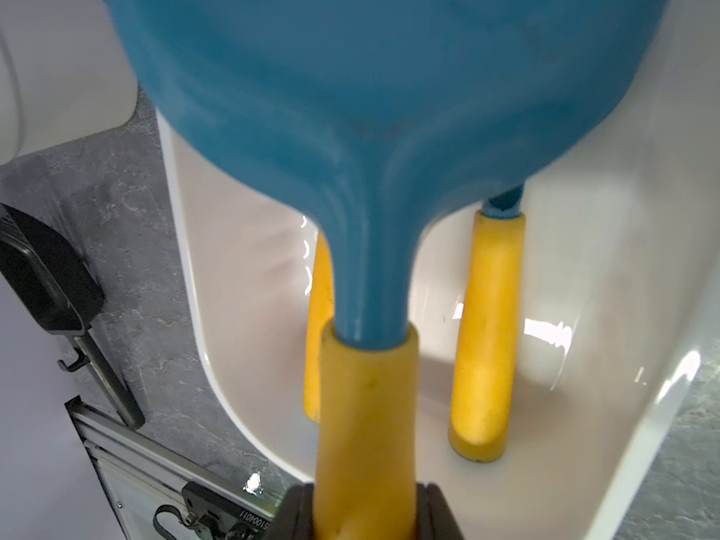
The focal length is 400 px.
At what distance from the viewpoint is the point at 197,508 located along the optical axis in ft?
1.247

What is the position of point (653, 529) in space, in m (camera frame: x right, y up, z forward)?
(0.129, -0.106, 0.172)

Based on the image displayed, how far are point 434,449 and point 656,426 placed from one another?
4.33 inches

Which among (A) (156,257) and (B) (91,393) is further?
(B) (91,393)

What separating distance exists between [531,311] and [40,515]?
0.608 meters

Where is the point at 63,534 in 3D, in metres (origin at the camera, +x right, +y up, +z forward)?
(-0.378, -0.315, 0.492)

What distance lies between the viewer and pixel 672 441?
0.156 meters

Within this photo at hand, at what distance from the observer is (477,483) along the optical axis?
0.557 ft

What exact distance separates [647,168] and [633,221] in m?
0.016

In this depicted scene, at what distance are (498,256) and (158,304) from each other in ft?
0.843

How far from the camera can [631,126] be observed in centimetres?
12.5

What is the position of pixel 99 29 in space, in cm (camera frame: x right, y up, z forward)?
(-12.7, 10.9, 19.8)

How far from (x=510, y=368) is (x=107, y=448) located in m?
0.508

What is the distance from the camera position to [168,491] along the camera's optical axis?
1.380 ft

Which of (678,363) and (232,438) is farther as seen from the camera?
(232,438)

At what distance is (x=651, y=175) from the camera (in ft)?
0.418

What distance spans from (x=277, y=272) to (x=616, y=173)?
0.456ft

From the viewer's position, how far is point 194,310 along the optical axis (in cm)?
16.0

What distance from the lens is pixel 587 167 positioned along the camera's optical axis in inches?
5.28

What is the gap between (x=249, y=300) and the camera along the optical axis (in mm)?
177

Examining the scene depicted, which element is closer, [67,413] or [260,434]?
[260,434]

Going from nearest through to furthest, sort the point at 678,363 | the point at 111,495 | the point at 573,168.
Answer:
the point at 678,363
the point at 573,168
the point at 111,495

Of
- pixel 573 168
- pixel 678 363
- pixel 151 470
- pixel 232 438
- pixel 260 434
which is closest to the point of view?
pixel 678 363
